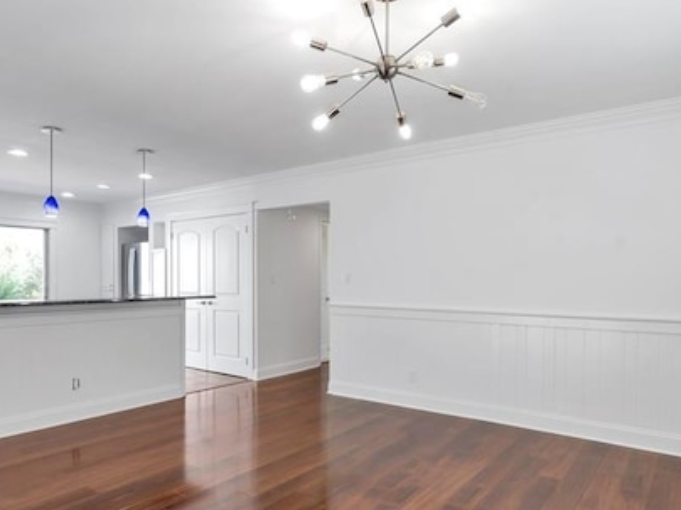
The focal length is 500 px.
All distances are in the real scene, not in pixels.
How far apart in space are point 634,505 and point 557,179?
8.20ft

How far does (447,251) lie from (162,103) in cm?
284

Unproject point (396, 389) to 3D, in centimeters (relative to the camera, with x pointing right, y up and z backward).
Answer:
(57, -139, -513)

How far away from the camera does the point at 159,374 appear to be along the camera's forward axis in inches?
200

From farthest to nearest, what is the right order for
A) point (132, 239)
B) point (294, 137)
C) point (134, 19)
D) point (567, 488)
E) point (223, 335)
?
point (132, 239) → point (223, 335) → point (294, 137) → point (567, 488) → point (134, 19)

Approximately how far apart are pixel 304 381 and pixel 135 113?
12.1 ft

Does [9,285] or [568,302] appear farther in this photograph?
[9,285]

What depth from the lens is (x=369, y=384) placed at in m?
5.33

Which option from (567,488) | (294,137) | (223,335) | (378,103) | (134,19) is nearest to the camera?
(134,19)

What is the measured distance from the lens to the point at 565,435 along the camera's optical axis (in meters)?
4.12

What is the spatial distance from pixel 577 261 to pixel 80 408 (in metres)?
4.48

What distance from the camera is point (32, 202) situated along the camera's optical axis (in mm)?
7649

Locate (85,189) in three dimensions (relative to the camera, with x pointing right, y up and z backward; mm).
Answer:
(-3775, 961, -7256)

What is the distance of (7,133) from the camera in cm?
445

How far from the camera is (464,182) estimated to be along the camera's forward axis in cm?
480

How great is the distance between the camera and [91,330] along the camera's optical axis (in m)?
4.52

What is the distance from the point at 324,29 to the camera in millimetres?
2638

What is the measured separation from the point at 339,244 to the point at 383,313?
939mm

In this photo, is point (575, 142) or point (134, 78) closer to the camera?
point (134, 78)

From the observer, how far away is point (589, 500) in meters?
2.94

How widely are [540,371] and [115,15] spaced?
3987 mm

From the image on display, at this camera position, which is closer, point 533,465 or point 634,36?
point 634,36

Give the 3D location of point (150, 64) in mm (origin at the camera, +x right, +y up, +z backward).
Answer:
(-1157, 1151, -3044)
